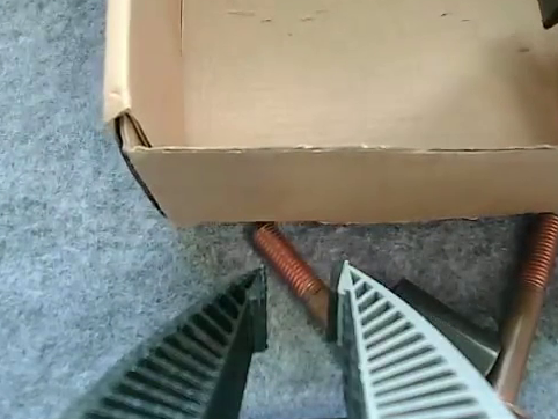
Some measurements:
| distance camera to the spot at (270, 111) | 17.4 centimetres. |
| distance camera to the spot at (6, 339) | 15.5 centimetres. |
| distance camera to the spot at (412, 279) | 16.4 centimetres. |
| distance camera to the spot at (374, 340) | 9.9 centimetres. |
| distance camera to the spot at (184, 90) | 17.5 centimetres. |
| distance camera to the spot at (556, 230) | 16.2 centimetres. |
